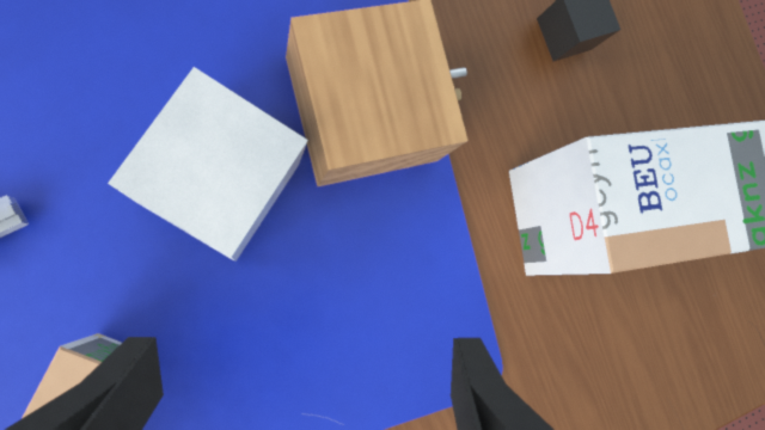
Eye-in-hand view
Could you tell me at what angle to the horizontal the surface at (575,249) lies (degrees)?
90
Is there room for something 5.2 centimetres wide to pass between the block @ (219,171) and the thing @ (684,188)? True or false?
True.
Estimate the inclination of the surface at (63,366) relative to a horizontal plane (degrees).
0
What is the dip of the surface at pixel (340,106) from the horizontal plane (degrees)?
0
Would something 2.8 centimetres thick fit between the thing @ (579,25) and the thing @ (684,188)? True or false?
True.
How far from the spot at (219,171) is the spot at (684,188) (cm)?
17.2
